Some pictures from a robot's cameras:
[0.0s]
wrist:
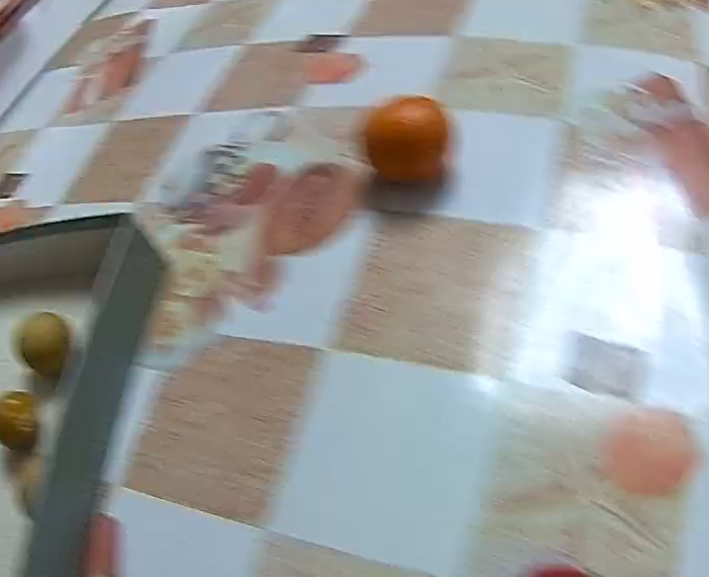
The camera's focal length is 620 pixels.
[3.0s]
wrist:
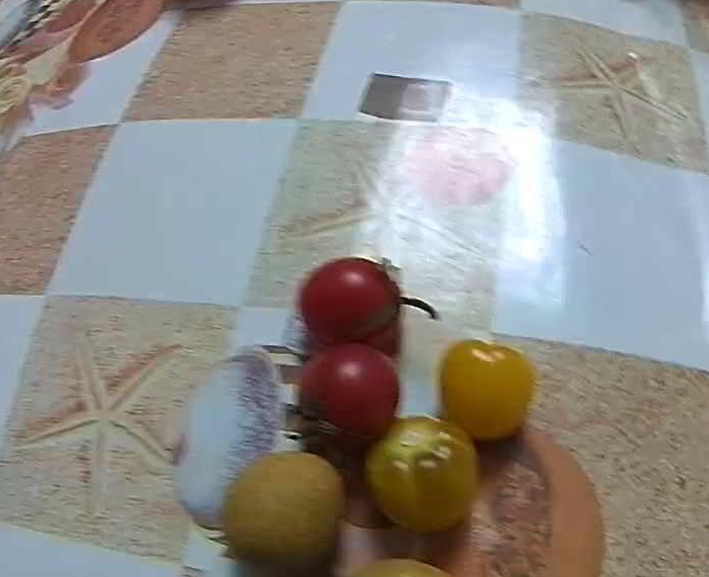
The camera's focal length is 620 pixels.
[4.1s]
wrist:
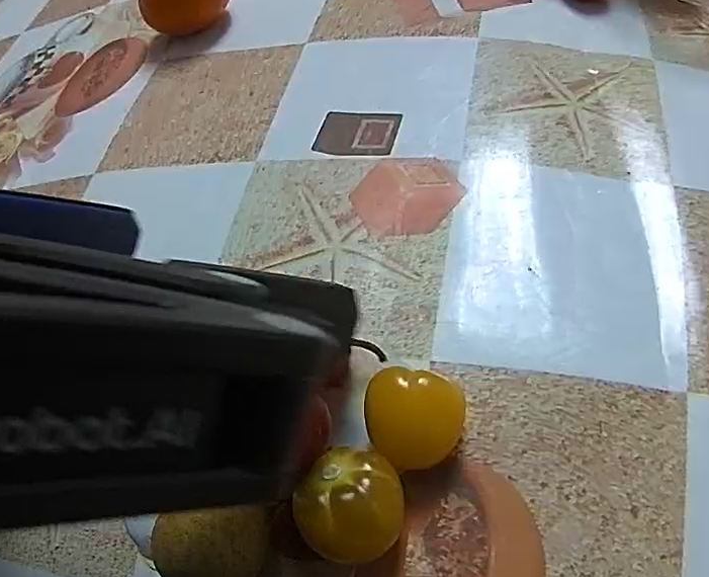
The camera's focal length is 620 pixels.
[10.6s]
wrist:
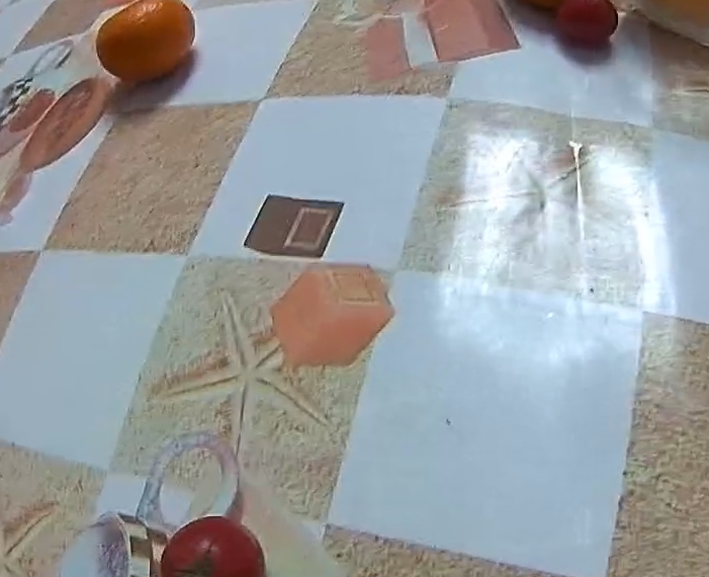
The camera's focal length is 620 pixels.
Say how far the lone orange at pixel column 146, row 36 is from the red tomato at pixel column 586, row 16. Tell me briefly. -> Just about 0.15 m.
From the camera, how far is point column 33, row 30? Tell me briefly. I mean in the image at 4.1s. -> Roughly 0.31 m from the viewpoint.
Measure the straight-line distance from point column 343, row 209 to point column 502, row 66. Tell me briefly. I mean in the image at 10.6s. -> About 0.08 m.
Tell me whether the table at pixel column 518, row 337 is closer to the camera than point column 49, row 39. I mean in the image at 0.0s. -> yes
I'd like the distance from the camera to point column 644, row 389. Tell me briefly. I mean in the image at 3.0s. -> Approximately 0.14 m.
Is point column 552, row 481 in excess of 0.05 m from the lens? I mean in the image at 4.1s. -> yes
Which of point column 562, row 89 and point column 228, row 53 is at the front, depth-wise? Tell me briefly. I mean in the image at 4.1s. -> The nearer one is point column 562, row 89.
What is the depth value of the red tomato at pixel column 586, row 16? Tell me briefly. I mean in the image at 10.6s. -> The camera is 0.19 m from the red tomato at pixel column 586, row 16.
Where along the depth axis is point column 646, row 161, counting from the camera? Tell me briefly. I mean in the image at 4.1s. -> Approximately 0.17 m.
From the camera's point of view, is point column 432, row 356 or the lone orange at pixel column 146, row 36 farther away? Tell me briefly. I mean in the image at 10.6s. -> That's the lone orange at pixel column 146, row 36.
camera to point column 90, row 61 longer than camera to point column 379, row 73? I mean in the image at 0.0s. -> yes
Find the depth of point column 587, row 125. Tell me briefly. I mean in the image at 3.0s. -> 0.18 m.
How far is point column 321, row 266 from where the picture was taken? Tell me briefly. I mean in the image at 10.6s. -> The camera is 0.17 m from point column 321, row 266.
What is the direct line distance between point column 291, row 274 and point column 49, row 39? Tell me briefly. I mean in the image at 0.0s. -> My estimate is 1.87 m.
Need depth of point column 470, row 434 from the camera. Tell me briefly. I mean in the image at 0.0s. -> 0.19 m or so.
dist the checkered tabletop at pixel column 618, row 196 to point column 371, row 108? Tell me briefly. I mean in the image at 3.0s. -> Just about 0.08 m.
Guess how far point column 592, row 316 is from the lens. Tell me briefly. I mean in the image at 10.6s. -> Close to 0.14 m.
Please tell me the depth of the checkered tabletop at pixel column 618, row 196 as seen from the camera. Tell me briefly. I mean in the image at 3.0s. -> Estimated at 0.17 m.
